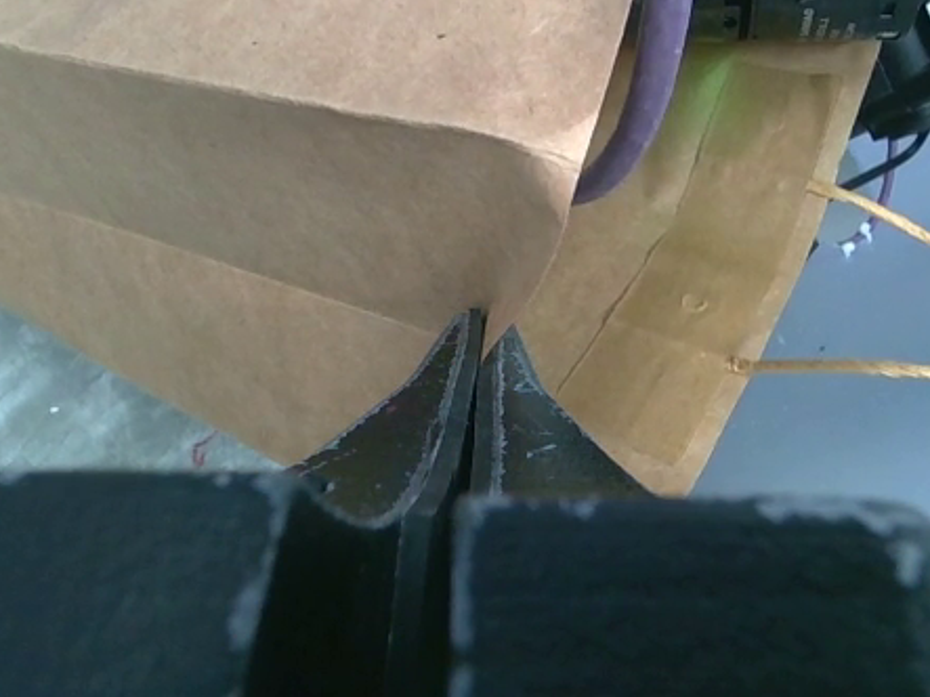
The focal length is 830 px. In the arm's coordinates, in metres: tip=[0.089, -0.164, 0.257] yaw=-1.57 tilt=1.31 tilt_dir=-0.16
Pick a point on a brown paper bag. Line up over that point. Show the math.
Brown paper bag: pixel (240, 19)
Spot straight below the gripper: (201, 459)
Gap right in the picture ≈ -0.051 m, ignoring height (the point only appears right of the landing spot because of the viewpoint)
Gap up in the picture ≈ 0.050 m
Picture right, in the arm's axes = (cos(yaw), sin(yaw)) = (cos(-1.57), sin(-1.57)) = (0.001, -1.000)
Picture up, in the arm's axes = (-sin(yaw), cos(yaw)) = (1.000, 0.001)
Move = gap right × picture right + gap up × picture up = -0.051 × (0.001, -1.000) + 0.050 × (1.000, 0.001) = (0.050, 0.051) m
New position = tip + move = (0.089, -0.164) + (0.050, 0.051) = (0.139, -0.113) m
Length of the move = √(0.050² + 0.051²) = 0.071 m
Already lined up (within 0.02 m)? 0.071 ≥ 0.02, so no
